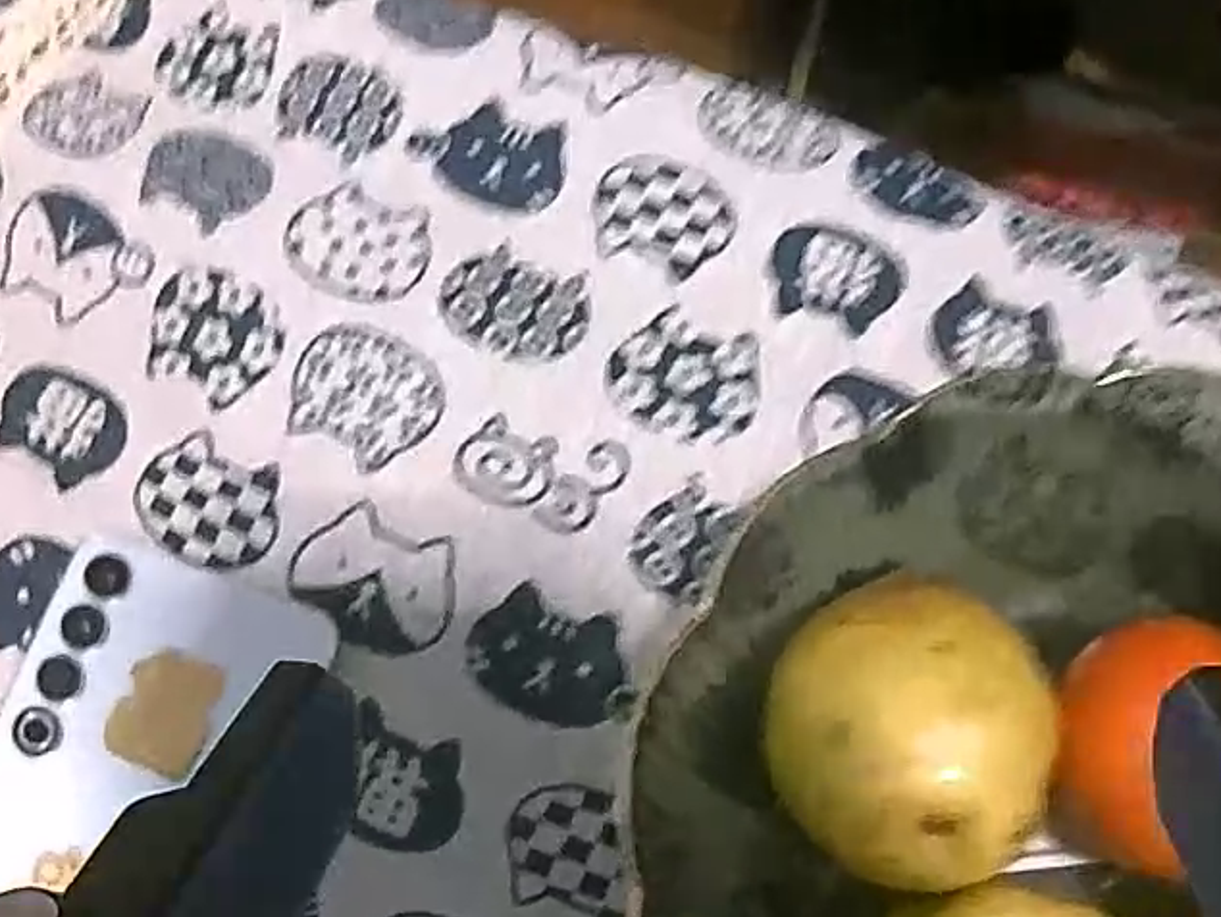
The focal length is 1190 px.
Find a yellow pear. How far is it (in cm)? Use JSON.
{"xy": [911, 711], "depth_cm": 22.4}
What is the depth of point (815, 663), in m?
0.239
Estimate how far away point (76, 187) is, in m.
0.308
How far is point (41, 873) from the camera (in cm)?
21.4
